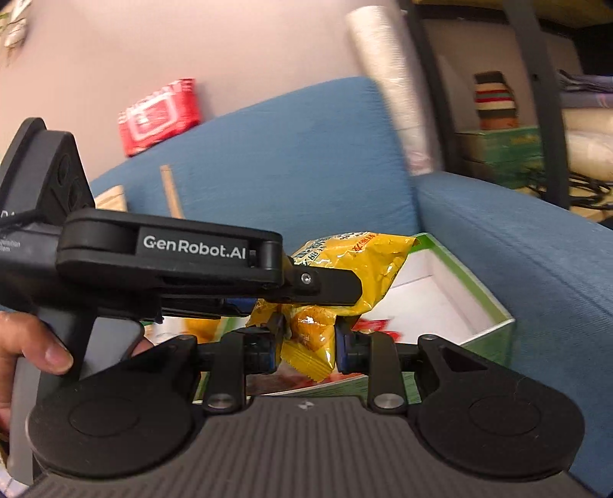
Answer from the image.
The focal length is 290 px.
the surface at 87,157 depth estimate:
47.2 cm.
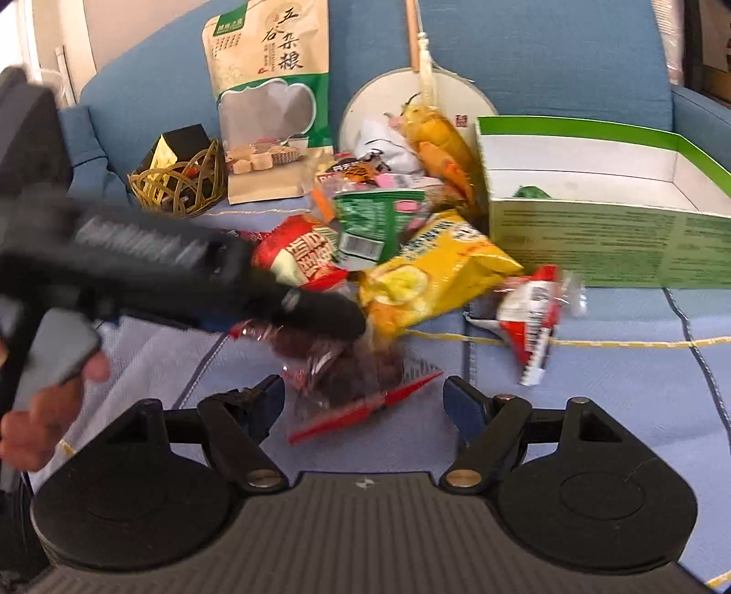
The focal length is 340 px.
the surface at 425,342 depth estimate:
20.0 cm.
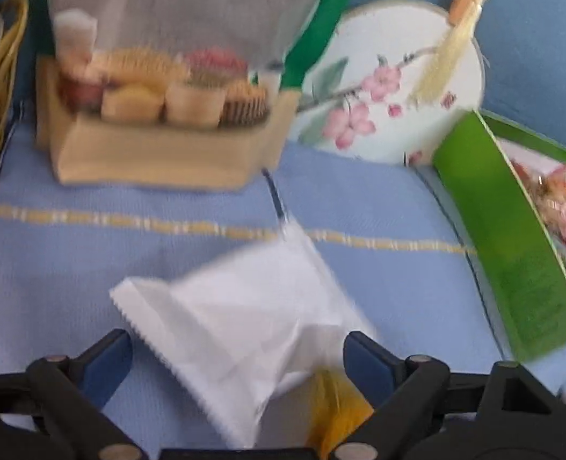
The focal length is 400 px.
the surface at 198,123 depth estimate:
18.6 cm.
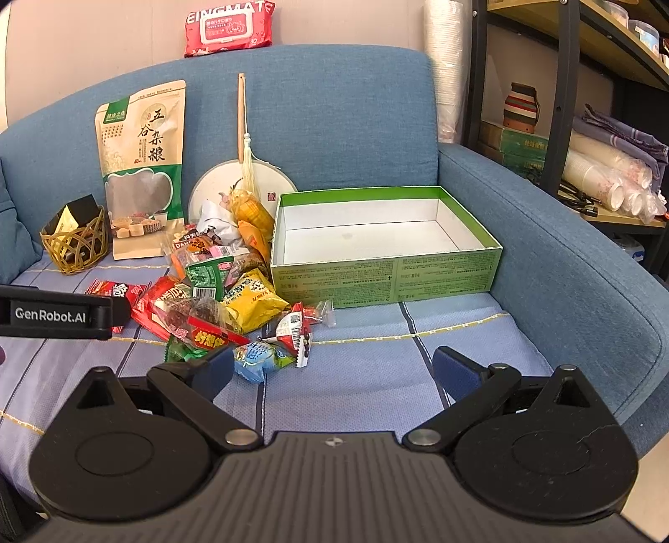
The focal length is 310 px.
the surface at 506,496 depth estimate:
3.6 cm.
